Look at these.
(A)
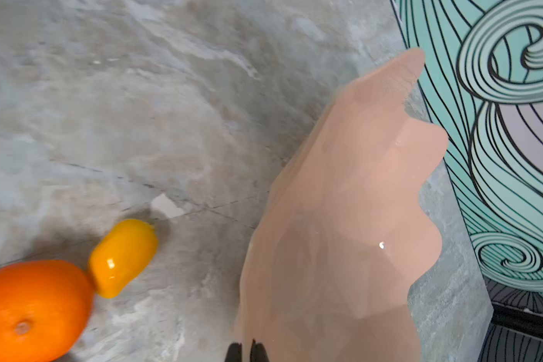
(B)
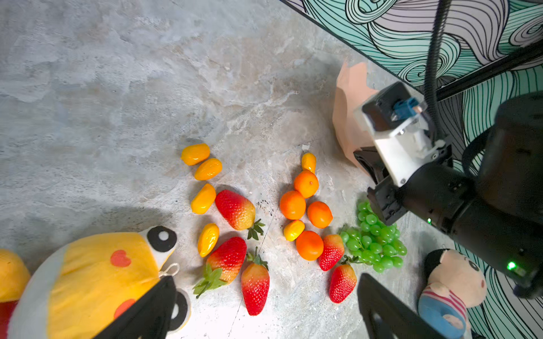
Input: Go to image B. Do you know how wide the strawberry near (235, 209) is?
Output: 0.038 metres
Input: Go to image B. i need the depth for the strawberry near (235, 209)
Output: 0.252 metres
